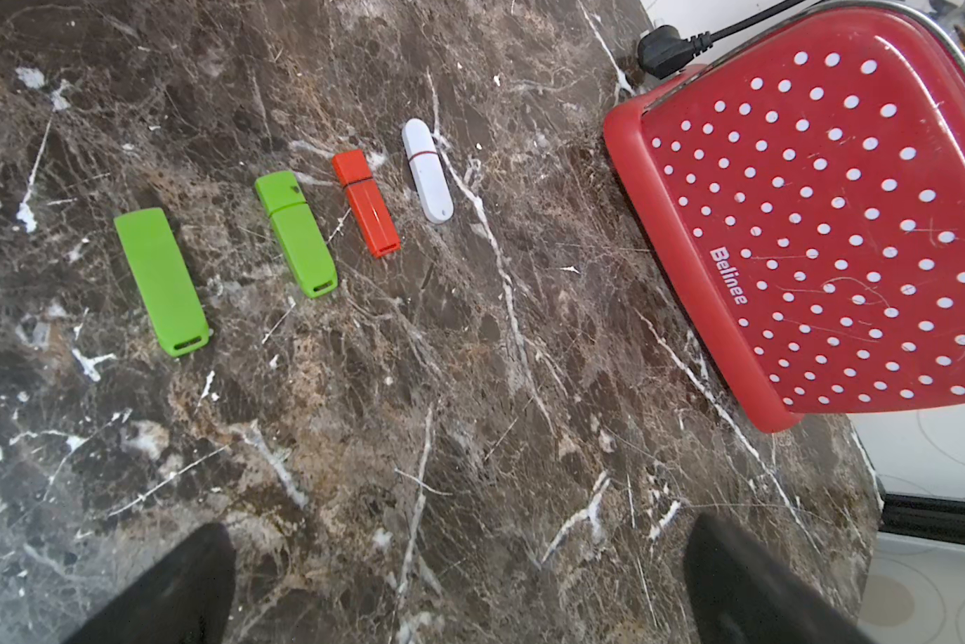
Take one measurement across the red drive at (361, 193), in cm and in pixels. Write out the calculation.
True size ~ 5.6 cm
Edge pixels: (344, 152), (388, 254)
Size in pixels = sqrt((388 - 344)**2 + (254 - 152)**2) = 111 px
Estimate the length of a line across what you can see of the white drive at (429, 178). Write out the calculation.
True size ~ 6.1 cm
Edge pixels: (412, 119), (442, 223)
Size in pixels = sqrt((442 - 412)**2 + (223 - 119)**2) = 108 px
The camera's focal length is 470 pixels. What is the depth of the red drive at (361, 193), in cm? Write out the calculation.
Depth = focal length * true size / size in pixels = 470 * 5.6 / 111 = 23.7 cm
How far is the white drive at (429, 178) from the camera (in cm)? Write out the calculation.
Depth = focal length * true size / size in pixels = 470 * 6.1 / 108 = 26.5 cm
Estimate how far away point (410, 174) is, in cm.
28.1
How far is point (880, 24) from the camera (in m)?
0.246
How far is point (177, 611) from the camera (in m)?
0.077
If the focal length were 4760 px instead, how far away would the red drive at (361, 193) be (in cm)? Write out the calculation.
Depth = focal length * true size / size in pixels = 4760 * 5.6 / 111 = 240.1 cm
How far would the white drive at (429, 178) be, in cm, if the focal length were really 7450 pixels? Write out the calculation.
Depth = focal length * true size / size in pixels = 7450 * 6.1 / 108 = 420.8 cm
